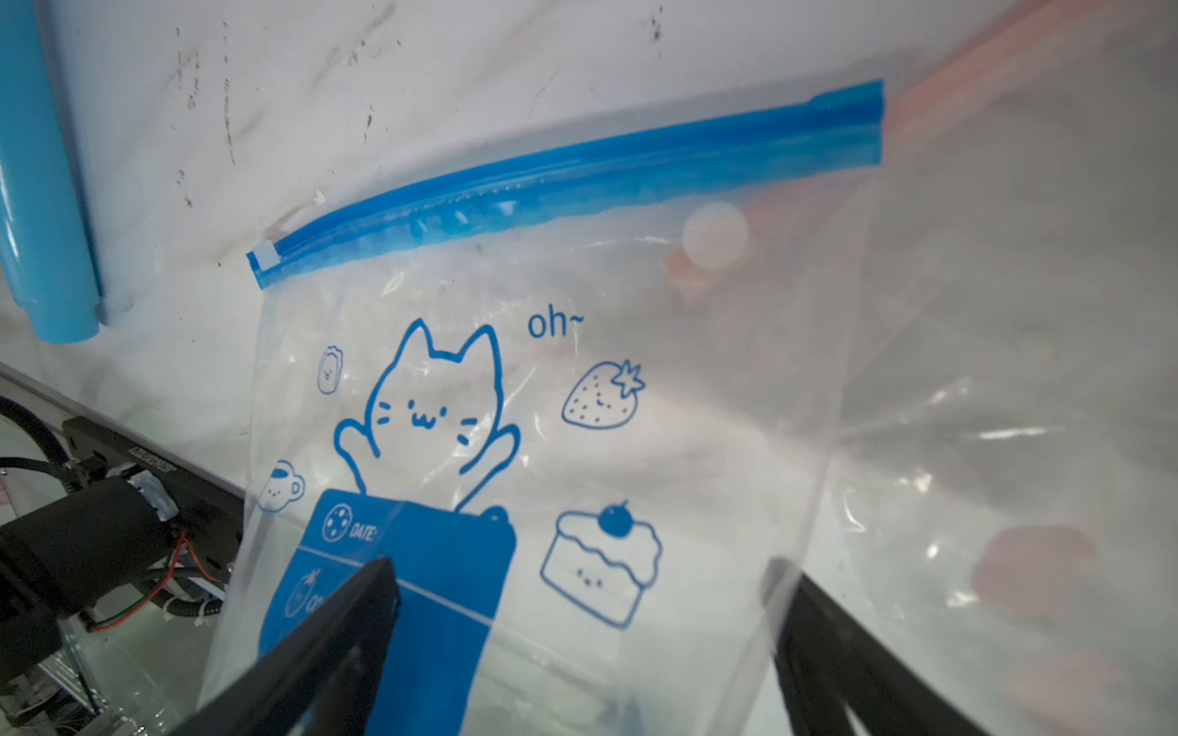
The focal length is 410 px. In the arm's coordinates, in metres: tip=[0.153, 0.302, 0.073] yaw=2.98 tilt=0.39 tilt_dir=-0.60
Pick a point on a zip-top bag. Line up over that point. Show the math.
Zip-top bag: at (574, 414)
Going straight down, the gripper lands at: (625, 478)
Error right in the image ≈ -0.019 m
Error up in the image ≈ 0.018 m
Image right, in the arm's axes = (cos(yaw), sin(yaw)) = (cos(2.98), sin(2.98)) = (-0.987, 0.161)
Image up, in the arm's axes = (-sin(yaw), cos(yaw)) = (-0.161, -0.987)
Move = error right * image right + error up * image up = -0.019 * (-0.987, 0.161) + 0.018 * (-0.161, -0.987) = (0.016, -0.021) m
New position = tip + move = (0.153, 0.302) + (0.016, -0.021) = (0.169, 0.281) m
Distance to move = sqrt(0.016^2 + (-0.021)^2) = 0.026 m
Lined up to begin with (within 0.02 m)? 0.026 >= 0.02, so no
